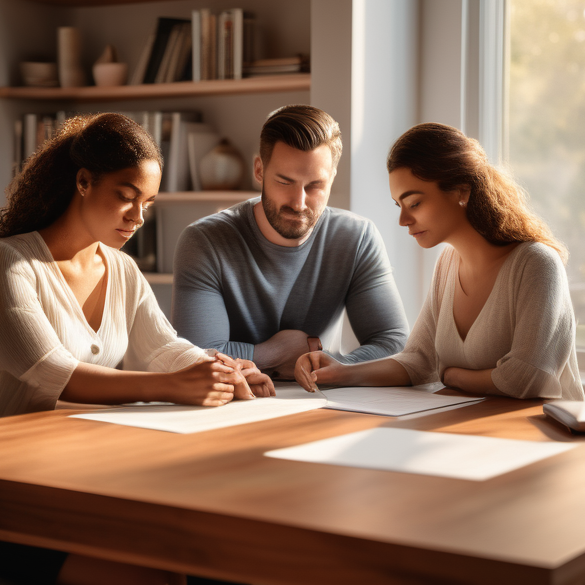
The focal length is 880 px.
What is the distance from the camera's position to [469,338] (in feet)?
6.17

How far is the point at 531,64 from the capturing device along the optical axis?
2.87 metres

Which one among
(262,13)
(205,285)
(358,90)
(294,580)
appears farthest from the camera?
(262,13)

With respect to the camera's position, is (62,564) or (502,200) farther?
(502,200)

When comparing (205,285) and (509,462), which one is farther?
(205,285)

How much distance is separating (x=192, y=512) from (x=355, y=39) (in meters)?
2.04

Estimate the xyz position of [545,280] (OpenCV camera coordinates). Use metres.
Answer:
(0.51, -0.02, 1.77)

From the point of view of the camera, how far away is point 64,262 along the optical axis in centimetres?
182

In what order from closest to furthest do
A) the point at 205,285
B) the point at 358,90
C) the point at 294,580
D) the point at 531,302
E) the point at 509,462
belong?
1. the point at 294,580
2. the point at 509,462
3. the point at 531,302
4. the point at 205,285
5. the point at 358,90

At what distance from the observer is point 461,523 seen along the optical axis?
2.82 feet

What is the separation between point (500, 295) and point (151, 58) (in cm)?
200

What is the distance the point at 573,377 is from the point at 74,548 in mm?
1204

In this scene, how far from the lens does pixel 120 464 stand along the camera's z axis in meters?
1.11

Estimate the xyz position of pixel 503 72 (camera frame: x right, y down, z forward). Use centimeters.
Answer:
(70, -73, 292)

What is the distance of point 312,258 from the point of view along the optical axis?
2.33 m

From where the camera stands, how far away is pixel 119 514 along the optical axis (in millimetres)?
949

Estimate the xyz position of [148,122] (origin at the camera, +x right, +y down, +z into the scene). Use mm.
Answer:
(-550, -650, 3335)

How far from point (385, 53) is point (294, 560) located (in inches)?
88.4

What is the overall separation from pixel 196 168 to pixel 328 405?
73.0 inches

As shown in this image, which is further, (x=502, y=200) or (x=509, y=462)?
(x=502, y=200)

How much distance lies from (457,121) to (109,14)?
1590 millimetres

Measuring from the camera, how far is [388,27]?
111 inches

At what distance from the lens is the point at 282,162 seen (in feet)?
7.16
